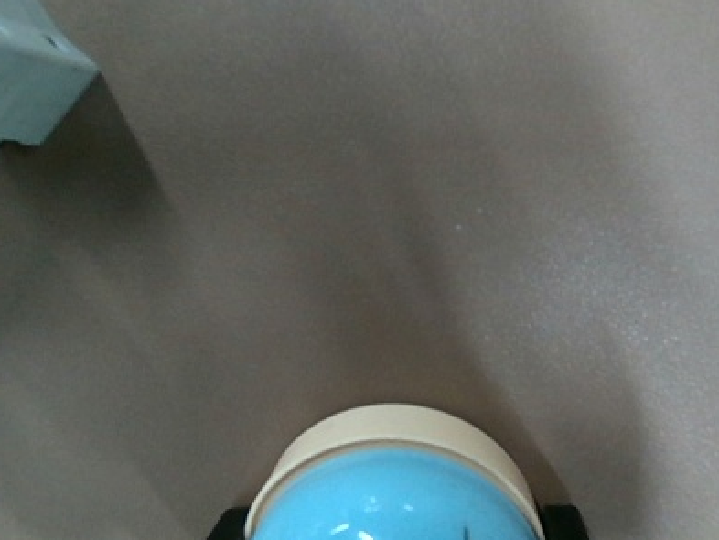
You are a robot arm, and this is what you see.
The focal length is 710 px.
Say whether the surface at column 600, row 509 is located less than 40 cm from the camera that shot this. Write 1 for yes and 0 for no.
1
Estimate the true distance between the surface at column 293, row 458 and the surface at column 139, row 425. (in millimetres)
They're about 35 mm apart.
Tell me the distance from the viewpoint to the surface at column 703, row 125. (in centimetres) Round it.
13 cm.
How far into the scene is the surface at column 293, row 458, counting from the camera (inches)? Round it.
Its depth is about 6 in.
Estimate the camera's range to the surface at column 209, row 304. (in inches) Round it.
I'd say 6 in.
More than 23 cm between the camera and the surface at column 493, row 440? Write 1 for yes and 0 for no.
0
